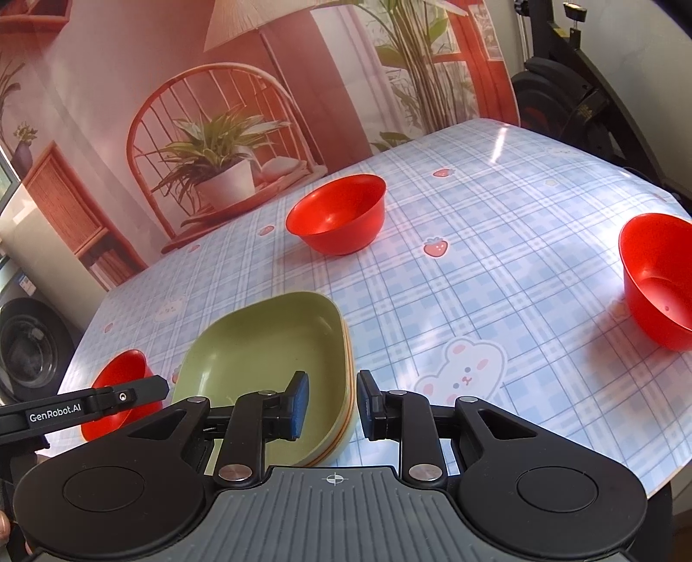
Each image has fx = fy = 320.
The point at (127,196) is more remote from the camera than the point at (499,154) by 0.28m.
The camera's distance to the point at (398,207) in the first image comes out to 0.38m.
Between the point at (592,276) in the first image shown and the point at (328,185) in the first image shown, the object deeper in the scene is the point at (328,185) in the first image shown.
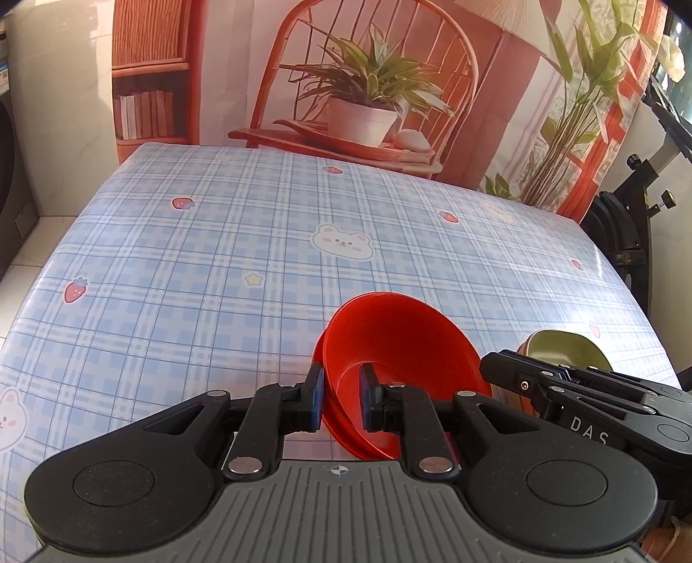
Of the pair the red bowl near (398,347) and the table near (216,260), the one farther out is the table.
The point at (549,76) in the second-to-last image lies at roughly 0.50m from the camera.
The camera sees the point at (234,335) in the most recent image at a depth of 0.24m.
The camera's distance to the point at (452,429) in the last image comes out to 0.09m.
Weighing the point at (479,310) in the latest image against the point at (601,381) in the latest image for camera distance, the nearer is the point at (601,381) in the latest image.
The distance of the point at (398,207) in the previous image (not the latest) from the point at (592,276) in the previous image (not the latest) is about 0.24m.
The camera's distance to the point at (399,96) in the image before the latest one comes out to 0.60m.
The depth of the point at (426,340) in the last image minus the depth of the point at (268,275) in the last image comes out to -0.08m.
